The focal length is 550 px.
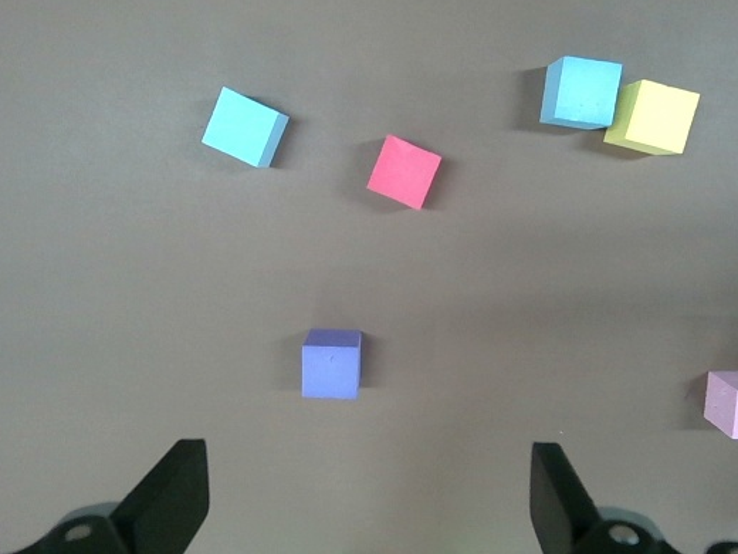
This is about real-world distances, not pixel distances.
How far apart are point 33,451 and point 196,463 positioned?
2.232 ft

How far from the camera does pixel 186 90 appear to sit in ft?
1.990

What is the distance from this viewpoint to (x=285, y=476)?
69.2 centimetres

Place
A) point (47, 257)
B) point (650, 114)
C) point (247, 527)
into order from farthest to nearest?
point (247, 527), point (47, 257), point (650, 114)

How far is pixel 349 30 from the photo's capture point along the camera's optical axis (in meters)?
0.587

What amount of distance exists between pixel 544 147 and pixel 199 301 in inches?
17.03

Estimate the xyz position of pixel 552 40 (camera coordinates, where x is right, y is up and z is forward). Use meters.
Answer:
(0.200, 0.257, 0.579)

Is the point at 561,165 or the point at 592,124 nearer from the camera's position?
the point at 592,124

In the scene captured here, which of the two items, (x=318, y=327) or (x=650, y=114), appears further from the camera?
(x=318, y=327)

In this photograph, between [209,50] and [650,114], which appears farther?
[209,50]

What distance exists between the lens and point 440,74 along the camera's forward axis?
1.939 ft

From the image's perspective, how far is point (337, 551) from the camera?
0.710 m

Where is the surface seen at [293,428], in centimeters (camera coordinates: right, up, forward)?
(-9.2, -18.4, 68.0)

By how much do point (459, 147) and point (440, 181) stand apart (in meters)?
0.043

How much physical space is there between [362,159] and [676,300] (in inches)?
15.88

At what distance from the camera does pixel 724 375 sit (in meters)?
0.629

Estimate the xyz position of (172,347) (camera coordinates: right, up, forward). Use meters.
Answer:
(-0.231, -0.083, 0.665)

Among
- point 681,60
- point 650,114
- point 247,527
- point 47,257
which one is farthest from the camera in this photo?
point 247,527

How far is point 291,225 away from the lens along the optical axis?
0.631m

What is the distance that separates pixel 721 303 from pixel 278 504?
0.594 m

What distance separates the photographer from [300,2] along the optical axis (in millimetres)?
584

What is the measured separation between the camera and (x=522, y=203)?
614mm

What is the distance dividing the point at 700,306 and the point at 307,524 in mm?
553
